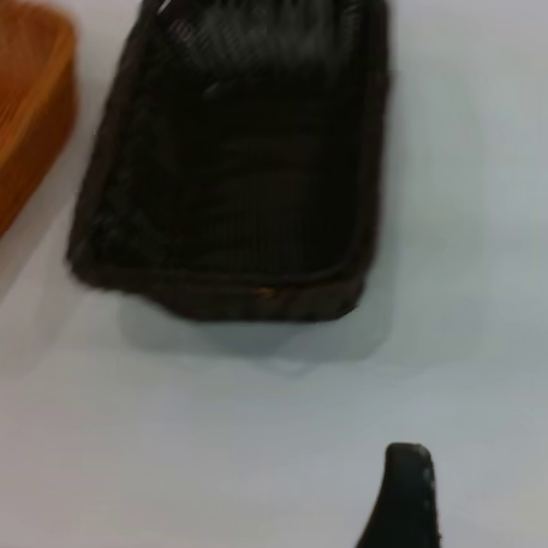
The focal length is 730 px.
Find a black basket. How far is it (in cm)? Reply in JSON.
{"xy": [242, 158], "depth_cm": 60.1}
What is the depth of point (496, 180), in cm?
56.8
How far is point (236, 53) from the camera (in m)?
0.605
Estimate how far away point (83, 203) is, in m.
0.465
